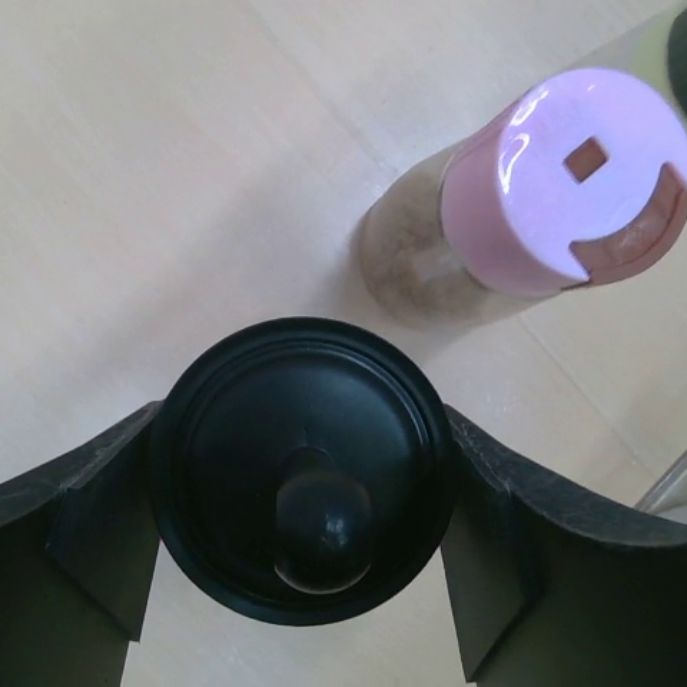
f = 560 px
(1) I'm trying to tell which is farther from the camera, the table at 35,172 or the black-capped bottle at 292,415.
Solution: The table
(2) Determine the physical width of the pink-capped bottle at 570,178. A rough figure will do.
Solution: Roughly 0.04 m
